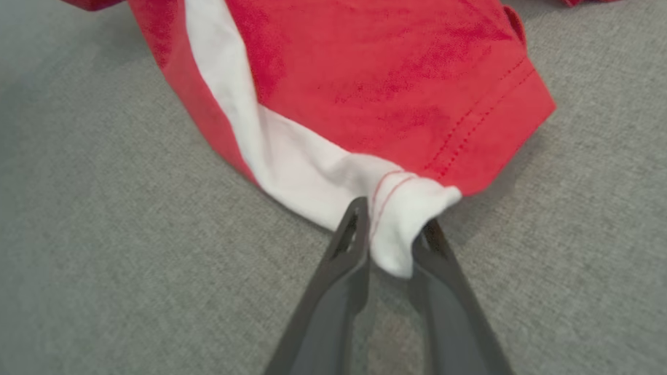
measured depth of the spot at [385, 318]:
10 centimeters.
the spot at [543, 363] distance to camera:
8 centimeters.
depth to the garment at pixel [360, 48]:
13 centimeters.
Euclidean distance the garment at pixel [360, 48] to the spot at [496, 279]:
9 centimeters.
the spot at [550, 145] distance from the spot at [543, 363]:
7 centimeters.
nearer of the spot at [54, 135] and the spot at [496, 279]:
The spot at [496, 279].
